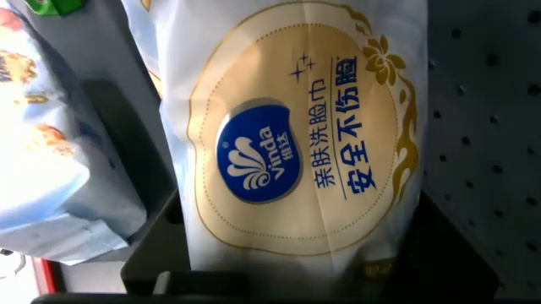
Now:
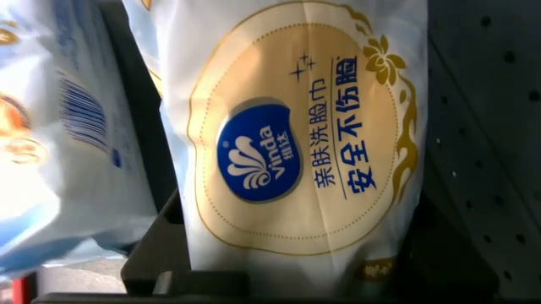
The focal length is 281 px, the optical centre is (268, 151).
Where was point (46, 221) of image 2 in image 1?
[82, 185]
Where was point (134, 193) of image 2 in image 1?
[127, 190]
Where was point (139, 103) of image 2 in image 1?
[119, 141]
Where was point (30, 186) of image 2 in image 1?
[71, 167]
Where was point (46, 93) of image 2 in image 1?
[68, 123]
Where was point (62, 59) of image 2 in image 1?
[71, 107]
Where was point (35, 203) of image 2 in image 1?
[75, 175]
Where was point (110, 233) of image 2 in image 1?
[115, 218]
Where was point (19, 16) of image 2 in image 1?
[45, 88]
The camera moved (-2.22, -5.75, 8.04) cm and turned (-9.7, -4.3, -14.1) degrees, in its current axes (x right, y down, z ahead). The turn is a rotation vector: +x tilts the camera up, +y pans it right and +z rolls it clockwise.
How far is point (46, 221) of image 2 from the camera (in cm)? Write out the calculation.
In image 1: (82, 185)
Lens distortion: small
Corrected for the turn = (82, 185) rotated by (9.7, 4.3, 14.1) degrees = (113, 95)
Parallax in y = 95 - 221 = -126 px
Pixels from centre = 95 - 151 = -56 px
Depth = (focal length * move down - pixels from centre * move ahead) / parallax = (281 * (-5.75) - (-56) * 8.04) / (-126) = (-1615.75 - (-450.24)) / (-126) = -1165.51 / (-126) = 9.3 cm
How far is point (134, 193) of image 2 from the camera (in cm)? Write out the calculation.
In image 1: (127, 190)
Lens distortion: small
Corrected for the turn = (127, 190) rotated by (9.7, 4.3, 14.1) degrees = (153, 110)
Parallax in y = 110 - 193 = -83 px
Pixels from centre = 110 - 151 = -41 px
Depth = (focal length * move down - pixels from centre * move ahead) / parallax = (281 * (-5.75) - (-41) * 8.04) / (-83) = (-1615.75 - (-329.64)) / (-83) = -1286.11 / (-83) = 15.5 cm
